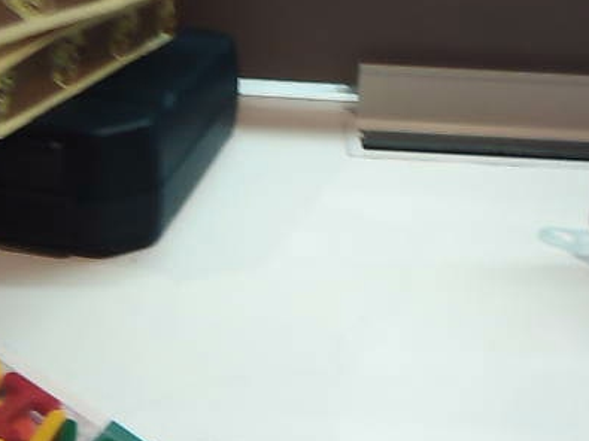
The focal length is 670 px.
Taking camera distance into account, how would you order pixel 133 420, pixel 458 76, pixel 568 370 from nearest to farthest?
pixel 133 420, pixel 568 370, pixel 458 76

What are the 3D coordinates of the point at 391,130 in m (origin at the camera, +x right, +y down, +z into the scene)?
(0.097, -0.091, 0.678)

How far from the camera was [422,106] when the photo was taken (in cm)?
69.5

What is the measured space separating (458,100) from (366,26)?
0.398ft

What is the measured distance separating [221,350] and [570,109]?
49.6 cm

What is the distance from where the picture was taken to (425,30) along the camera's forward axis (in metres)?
0.69

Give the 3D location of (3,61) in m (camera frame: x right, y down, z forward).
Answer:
(-0.158, -0.086, 0.365)

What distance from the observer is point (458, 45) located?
70.3cm

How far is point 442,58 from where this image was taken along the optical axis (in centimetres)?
71.0

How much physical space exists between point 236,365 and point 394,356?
8.6cm

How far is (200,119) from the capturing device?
507 mm

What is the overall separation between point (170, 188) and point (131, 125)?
0.205 feet

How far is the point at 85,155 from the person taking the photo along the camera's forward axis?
397mm

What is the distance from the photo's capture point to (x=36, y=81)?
403 mm

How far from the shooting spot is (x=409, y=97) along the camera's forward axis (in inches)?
27.19

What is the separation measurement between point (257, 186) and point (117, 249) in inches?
5.63

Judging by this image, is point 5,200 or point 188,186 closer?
point 5,200

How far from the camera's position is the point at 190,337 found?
0.37 m

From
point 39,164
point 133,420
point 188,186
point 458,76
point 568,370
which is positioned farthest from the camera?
point 458,76

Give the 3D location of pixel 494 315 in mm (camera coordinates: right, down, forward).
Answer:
(119, 57, 408)

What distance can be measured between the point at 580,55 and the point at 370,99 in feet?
0.74

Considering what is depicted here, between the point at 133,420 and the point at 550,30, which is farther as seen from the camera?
the point at 550,30

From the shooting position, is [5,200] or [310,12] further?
[310,12]
